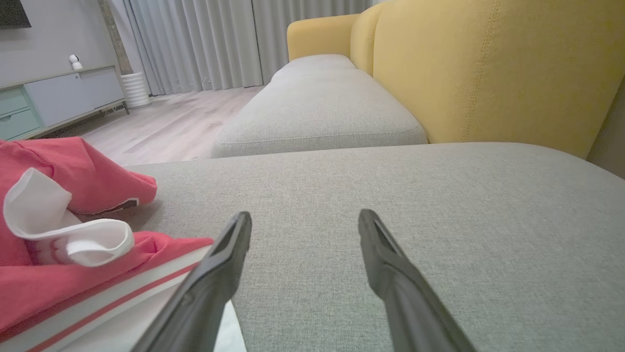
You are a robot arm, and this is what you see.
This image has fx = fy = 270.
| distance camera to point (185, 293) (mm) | 67 |
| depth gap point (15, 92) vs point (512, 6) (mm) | 1227 |
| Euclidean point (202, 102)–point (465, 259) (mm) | 3308 |
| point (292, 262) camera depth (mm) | 220 |
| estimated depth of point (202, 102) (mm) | 3079 |
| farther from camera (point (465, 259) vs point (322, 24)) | point (322, 24) |
